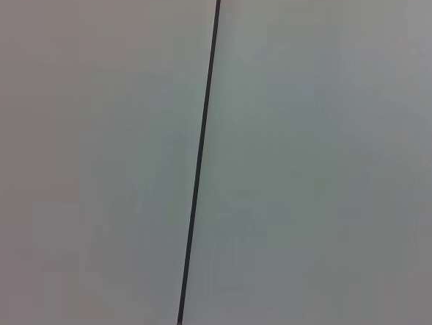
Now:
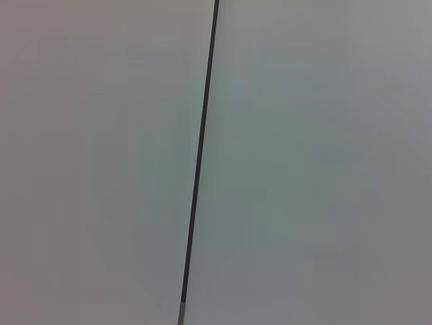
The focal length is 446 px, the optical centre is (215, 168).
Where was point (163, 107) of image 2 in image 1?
[162, 131]
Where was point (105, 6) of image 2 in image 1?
[108, 35]
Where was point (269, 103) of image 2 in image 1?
[265, 127]
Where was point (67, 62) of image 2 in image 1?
[71, 88]
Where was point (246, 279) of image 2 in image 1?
[242, 300]
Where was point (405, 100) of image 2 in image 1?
[395, 126]
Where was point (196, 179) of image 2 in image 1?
[194, 200]
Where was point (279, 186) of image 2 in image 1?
[274, 208]
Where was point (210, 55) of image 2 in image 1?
[208, 81]
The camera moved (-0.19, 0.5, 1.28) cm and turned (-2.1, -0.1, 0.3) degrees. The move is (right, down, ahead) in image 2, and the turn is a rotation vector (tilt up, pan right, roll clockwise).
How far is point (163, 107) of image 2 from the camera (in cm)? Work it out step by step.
Match in image 1: (162, 131)
Lens distortion: small
Without the rotation = (162, 131) rotated by (2.1, 0.1, -0.3) degrees = (162, 115)
Shift in y = 115 - 107 = 8 px, too small to triangulate
Depth by eye ≈ 40.0 cm
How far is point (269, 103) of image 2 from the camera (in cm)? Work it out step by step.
Match in image 1: (265, 127)
Lens distortion: small
Without the rotation = (265, 127) rotated by (2.1, 0.1, -0.3) degrees = (266, 110)
Shift in y = 110 - 103 = 7 px, too small to triangulate
Depth by eye ≈ 41.3 cm
